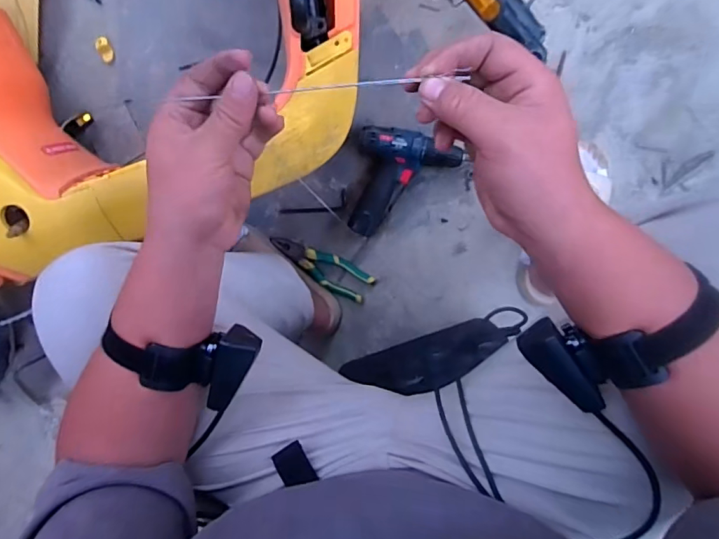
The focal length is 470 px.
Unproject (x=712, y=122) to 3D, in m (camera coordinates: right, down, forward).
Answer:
(0.593, -0.249, 0.838)

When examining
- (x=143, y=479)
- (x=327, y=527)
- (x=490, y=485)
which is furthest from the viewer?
(x=490, y=485)

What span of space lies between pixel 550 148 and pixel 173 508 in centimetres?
36.7

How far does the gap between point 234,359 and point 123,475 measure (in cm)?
12.0

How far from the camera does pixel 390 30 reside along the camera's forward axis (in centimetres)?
85.4

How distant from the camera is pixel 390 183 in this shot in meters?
0.855

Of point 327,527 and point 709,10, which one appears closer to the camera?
point 327,527

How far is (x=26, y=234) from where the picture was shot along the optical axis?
65.7 centimetres

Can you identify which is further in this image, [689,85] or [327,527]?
[689,85]

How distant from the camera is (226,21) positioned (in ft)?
2.875

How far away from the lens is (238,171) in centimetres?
36.3

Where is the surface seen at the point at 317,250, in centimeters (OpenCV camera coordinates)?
(-8.4, -3.8, 91.9)

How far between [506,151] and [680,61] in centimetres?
82.1

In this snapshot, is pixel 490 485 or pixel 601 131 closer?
pixel 490 485

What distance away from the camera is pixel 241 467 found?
447 millimetres

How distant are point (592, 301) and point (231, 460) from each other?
345 mm

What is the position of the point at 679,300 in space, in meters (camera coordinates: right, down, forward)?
(0.190, 0.018, 0.295)

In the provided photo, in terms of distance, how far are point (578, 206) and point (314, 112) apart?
38.3 cm

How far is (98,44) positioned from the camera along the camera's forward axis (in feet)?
2.888

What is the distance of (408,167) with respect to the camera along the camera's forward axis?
845 millimetres

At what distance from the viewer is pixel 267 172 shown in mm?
617

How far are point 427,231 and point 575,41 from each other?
409mm

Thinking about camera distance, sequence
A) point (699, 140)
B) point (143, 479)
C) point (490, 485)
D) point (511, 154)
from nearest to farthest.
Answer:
1. point (511, 154)
2. point (143, 479)
3. point (490, 485)
4. point (699, 140)
